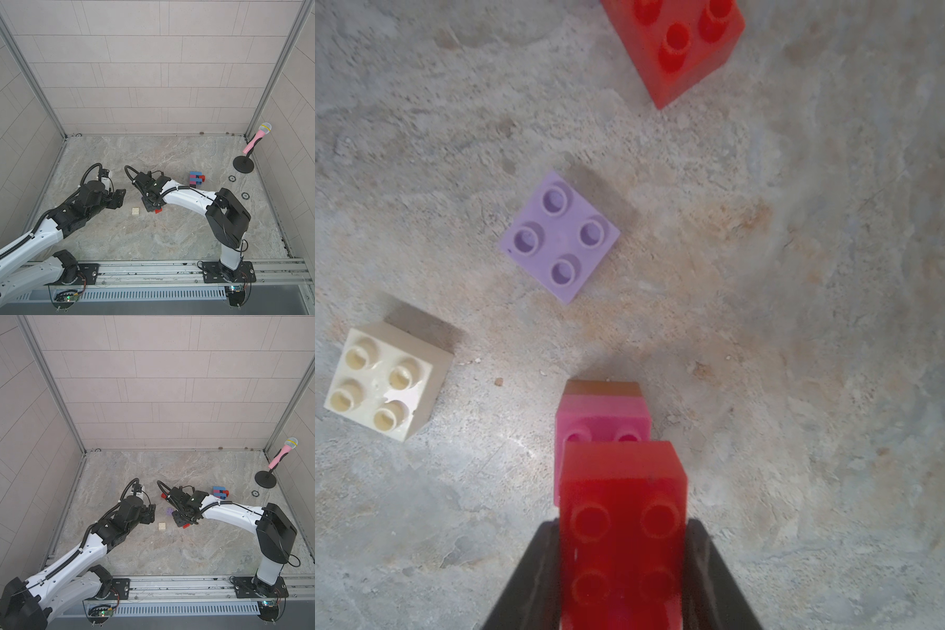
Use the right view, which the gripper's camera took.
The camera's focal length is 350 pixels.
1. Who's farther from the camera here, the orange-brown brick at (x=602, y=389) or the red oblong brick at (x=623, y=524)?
It's the orange-brown brick.
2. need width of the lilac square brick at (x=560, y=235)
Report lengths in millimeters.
I'd say 32 mm.
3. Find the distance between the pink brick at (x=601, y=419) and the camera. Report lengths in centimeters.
Somewhere near 12.2 cm.
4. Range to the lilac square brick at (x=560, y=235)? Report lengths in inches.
Approximately 5.0 in.
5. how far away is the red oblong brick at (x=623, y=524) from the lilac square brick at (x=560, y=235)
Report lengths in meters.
0.088 m or so.
